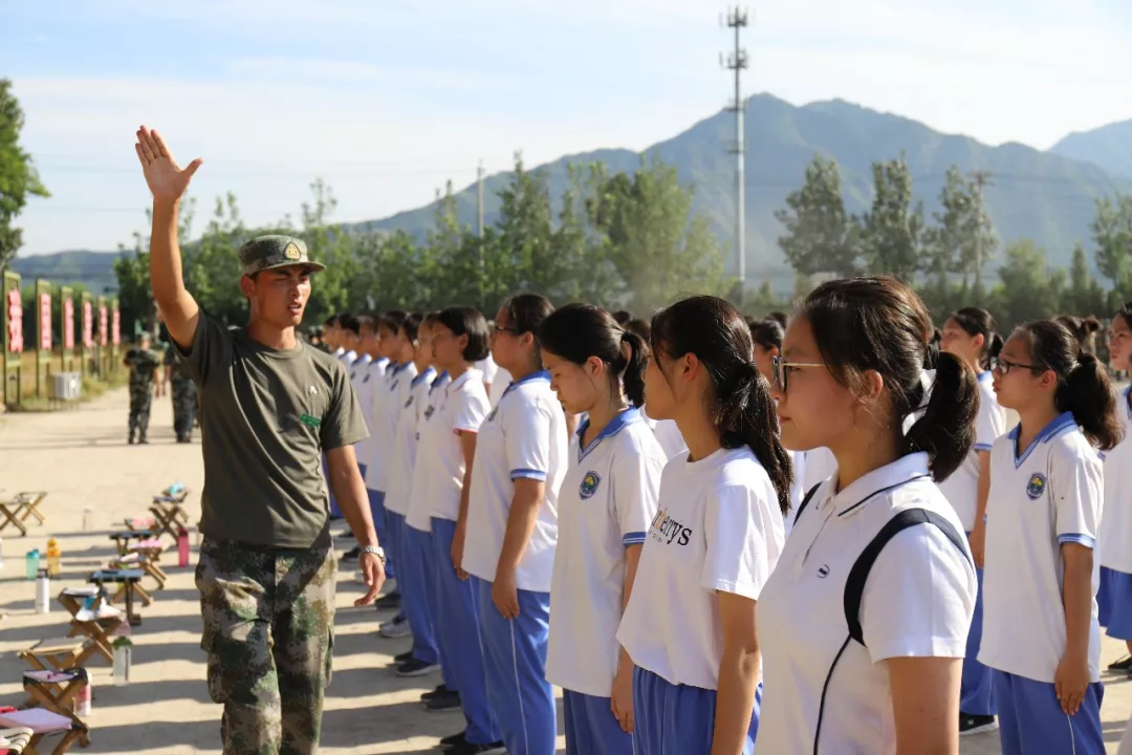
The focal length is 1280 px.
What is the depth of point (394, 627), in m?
8.758
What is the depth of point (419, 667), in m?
7.684
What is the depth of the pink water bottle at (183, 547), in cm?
1140.6
